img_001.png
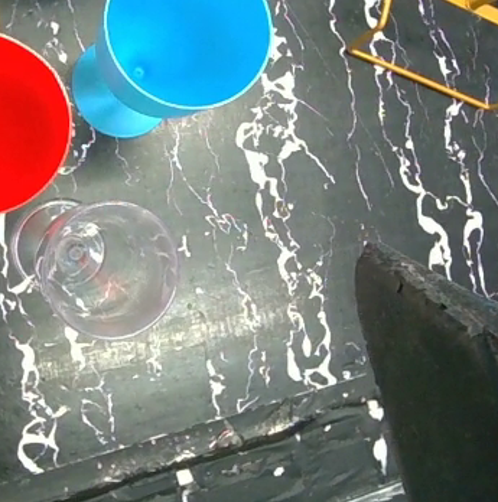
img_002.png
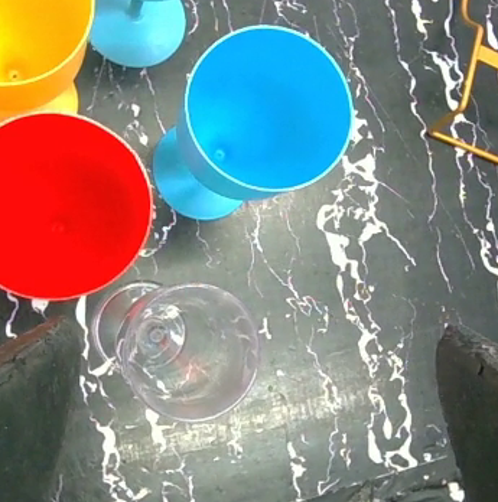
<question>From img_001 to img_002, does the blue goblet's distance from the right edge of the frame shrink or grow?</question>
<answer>Shrink.</answer>
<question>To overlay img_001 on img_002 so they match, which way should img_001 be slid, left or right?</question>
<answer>Right.</answer>
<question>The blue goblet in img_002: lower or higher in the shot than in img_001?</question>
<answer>Lower.</answer>
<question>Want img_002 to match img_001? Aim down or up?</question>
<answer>Down.</answer>
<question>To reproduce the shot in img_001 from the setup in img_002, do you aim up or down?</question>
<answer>Down.</answer>
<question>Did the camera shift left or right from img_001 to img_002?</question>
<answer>Left.</answer>
